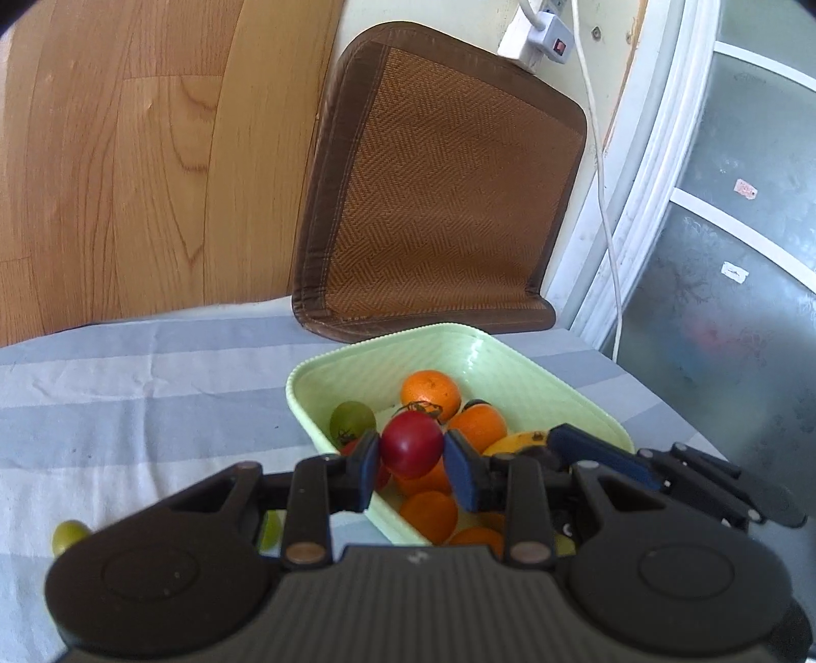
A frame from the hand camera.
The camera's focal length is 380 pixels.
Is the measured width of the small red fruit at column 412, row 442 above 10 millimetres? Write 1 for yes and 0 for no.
1
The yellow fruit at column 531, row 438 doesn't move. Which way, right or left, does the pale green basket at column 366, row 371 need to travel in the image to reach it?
Right
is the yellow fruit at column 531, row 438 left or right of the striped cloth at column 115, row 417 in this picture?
Right
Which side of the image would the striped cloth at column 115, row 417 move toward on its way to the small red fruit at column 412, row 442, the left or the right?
Right
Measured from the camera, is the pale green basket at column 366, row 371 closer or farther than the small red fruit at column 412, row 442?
Farther
